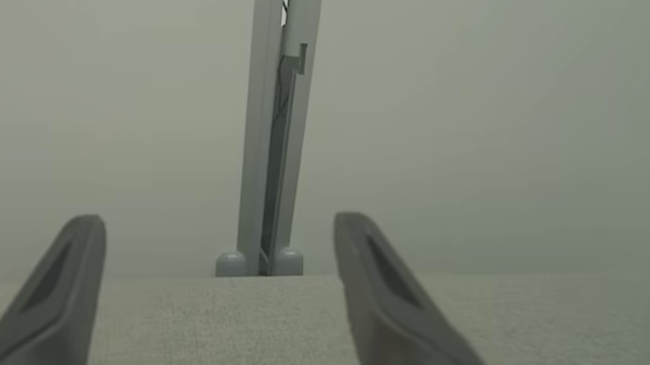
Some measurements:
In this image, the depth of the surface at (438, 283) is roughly 473 mm.
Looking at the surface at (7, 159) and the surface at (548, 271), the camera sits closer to the surface at (7, 159).
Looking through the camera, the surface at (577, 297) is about 472 mm away.
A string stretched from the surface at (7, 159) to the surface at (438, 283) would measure 471 mm.
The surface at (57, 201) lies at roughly 631 mm from the camera.
